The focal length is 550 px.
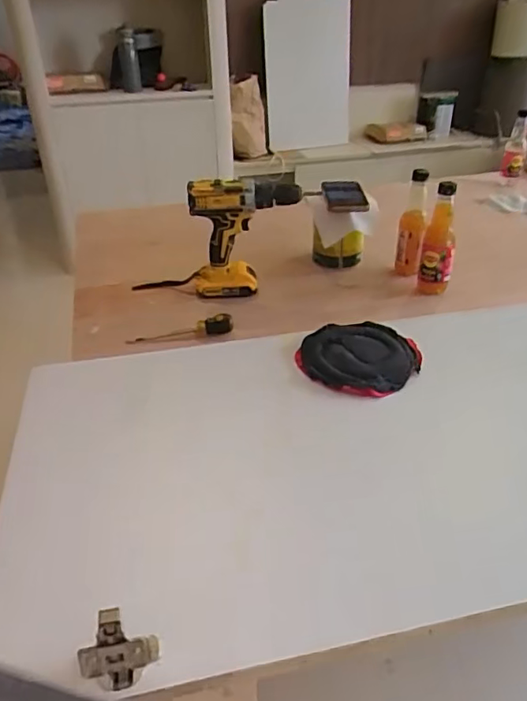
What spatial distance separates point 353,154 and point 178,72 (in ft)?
3.072

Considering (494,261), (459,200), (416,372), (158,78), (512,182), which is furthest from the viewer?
(158,78)

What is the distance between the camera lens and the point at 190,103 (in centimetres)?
261.6

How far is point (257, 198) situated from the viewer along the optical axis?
0.925m

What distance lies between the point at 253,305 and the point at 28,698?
0.742 meters

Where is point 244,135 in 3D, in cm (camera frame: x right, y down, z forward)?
(-9.6, -107.5, 275.0)

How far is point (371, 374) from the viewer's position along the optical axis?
74.5 cm

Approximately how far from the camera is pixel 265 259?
1.168m

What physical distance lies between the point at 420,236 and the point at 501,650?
2.882 ft

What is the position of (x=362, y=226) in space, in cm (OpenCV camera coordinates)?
(18.3, -23.0, 102.3)

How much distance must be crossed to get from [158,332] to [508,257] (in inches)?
30.00

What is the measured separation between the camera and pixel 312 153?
2.785 m

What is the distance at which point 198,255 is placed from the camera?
1.479 meters

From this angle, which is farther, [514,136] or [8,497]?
[514,136]

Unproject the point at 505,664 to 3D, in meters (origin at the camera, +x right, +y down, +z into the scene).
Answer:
(0.502, 0.653, 1.146)

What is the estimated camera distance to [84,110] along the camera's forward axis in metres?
2.615

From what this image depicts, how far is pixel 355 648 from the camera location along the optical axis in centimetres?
45.3

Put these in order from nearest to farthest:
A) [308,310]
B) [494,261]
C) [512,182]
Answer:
[308,310] → [494,261] → [512,182]

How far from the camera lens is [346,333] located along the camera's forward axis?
831 mm

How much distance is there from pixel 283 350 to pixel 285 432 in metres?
0.122

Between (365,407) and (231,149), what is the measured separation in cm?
231.6

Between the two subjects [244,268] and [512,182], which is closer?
[244,268]

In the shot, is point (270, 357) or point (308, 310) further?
point (308, 310)
